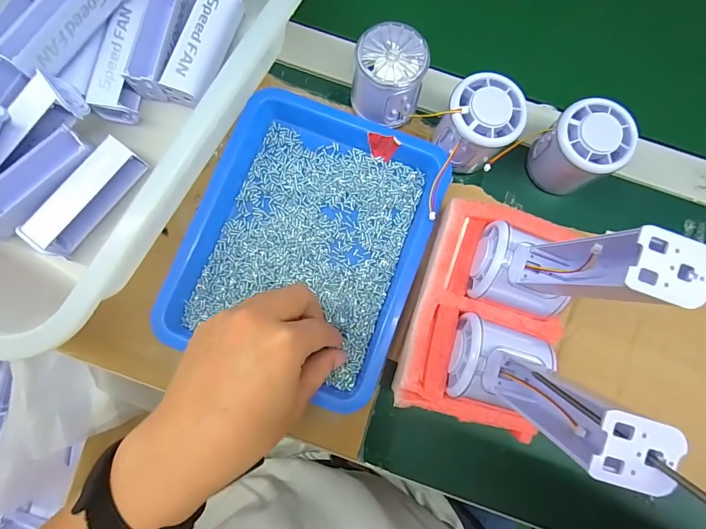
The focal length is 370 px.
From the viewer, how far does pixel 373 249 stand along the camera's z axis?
0.308 meters

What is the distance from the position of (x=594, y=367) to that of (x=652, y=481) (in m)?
0.178

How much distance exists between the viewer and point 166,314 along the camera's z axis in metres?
0.283

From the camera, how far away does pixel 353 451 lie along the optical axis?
11.47 inches

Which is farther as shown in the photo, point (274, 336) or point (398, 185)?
point (398, 185)

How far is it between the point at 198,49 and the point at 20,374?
1.755ft

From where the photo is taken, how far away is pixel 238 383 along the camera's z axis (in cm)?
20.0

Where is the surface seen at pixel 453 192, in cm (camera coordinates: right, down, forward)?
(8.5, -6.1, 31.6)

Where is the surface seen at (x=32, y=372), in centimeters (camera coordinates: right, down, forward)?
(-46.1, 15.5, 53.9)

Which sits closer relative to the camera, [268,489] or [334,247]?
[334,247]

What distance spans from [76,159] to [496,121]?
31.9 centimetres

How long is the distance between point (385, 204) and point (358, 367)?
0.436ft

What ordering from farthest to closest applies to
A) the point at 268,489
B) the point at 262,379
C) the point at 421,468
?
the point at 268,489
the point at 421,468
the point at 262,379

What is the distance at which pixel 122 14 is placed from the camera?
30.6 centimetres

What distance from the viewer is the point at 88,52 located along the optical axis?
0.297m

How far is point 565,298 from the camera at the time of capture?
24.2cm

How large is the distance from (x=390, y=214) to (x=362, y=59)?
118mm

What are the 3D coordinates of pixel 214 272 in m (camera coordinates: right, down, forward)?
(-0.113, 0.006, 0.304)

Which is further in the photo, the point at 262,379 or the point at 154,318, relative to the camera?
the point at 154,318

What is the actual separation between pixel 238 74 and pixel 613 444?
0.270m

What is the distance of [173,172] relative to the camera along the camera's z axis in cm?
23.0

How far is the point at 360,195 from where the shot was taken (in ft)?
1.022

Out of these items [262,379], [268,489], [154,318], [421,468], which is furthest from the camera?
[268,489]
